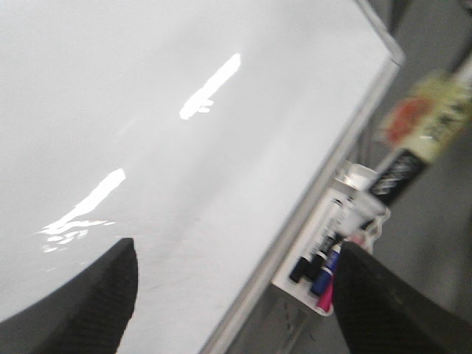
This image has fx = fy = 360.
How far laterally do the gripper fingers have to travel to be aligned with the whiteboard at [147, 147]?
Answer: 6.6 centimetres left
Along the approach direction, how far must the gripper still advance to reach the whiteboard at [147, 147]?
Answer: 17.4 centimetres
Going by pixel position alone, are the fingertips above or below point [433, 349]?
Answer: above
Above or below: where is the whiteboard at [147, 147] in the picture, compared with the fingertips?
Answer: above
